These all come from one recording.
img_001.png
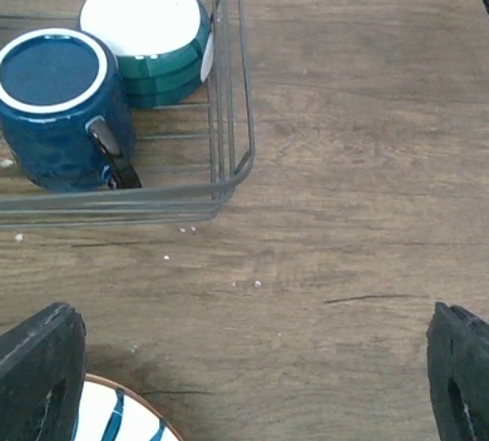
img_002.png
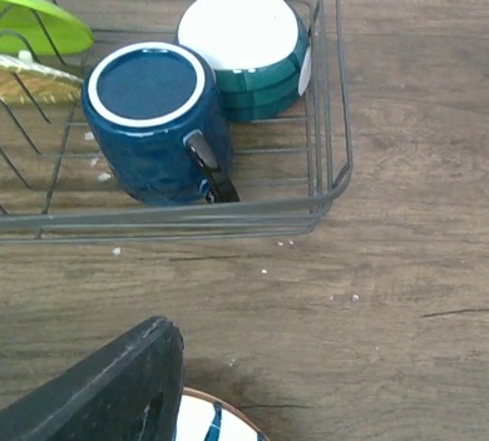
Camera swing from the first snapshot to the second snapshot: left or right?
left

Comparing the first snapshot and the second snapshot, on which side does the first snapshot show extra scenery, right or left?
right

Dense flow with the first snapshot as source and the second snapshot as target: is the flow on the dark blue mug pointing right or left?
right

